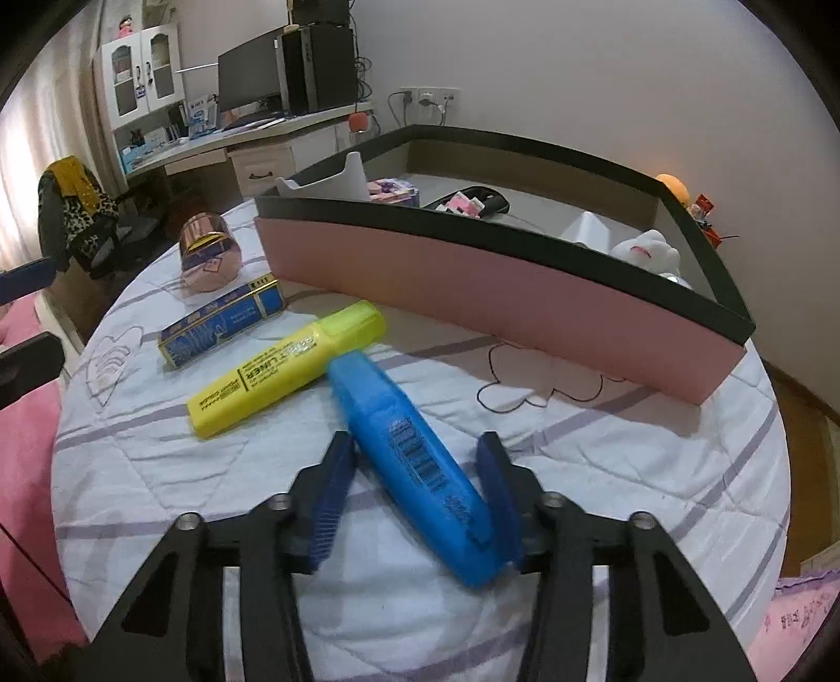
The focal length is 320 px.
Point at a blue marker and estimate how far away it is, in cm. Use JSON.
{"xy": [415, 462], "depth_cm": 10.1}
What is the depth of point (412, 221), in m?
0.132
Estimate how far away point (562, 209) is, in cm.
25.7
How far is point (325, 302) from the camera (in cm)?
17.5
